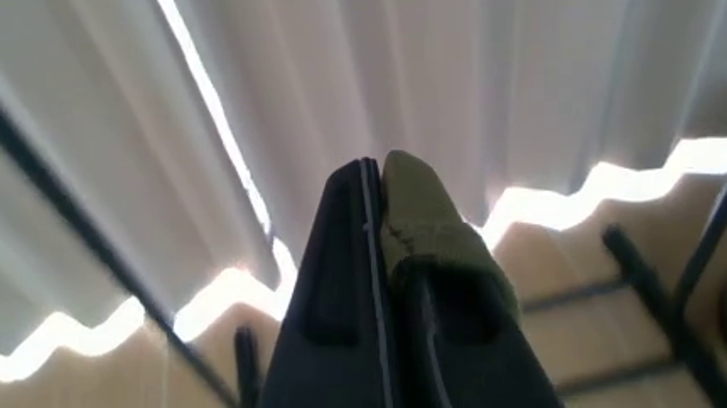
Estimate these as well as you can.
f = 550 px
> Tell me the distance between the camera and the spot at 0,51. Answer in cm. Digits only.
63.8
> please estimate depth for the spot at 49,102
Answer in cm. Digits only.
70.1
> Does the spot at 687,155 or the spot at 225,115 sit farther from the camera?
spot at 687,155
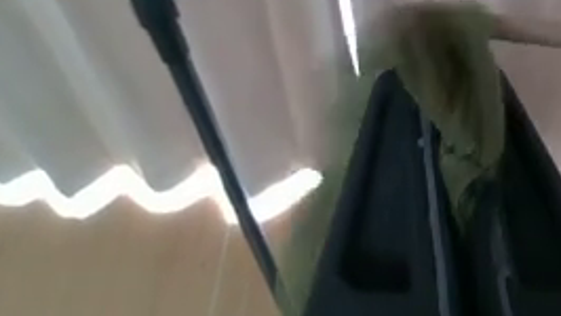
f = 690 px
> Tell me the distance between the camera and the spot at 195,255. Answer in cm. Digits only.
130.5
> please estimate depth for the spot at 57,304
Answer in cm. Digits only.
131.3
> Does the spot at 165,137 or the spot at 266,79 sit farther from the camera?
spot at 165,137
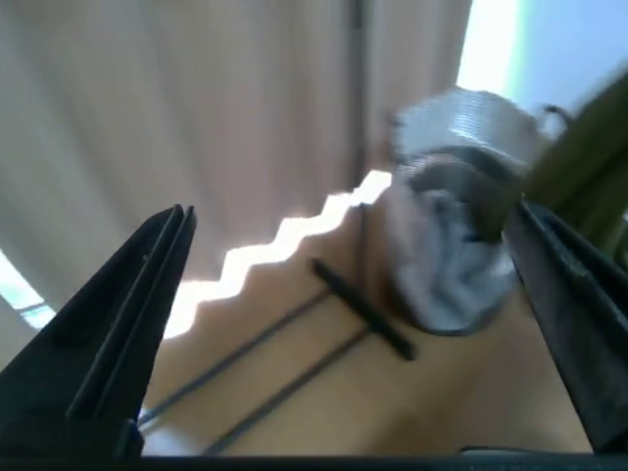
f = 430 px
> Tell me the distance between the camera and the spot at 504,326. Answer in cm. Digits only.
107.2
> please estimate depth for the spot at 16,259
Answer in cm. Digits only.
77.2
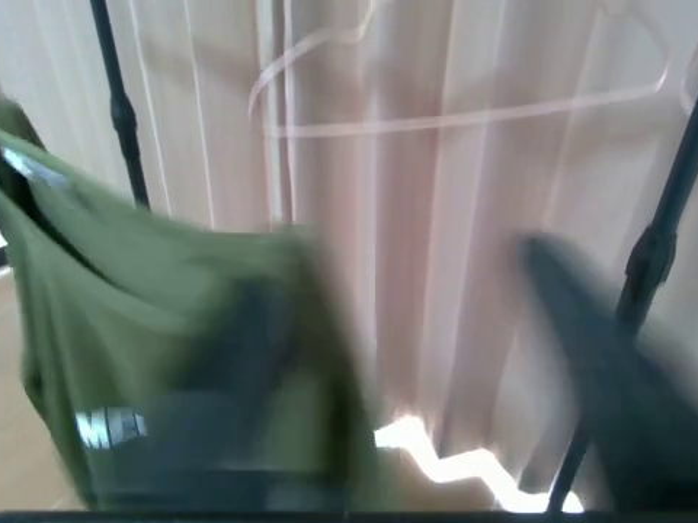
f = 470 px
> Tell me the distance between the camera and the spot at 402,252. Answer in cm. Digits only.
86.8
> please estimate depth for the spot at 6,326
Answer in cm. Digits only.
145.1
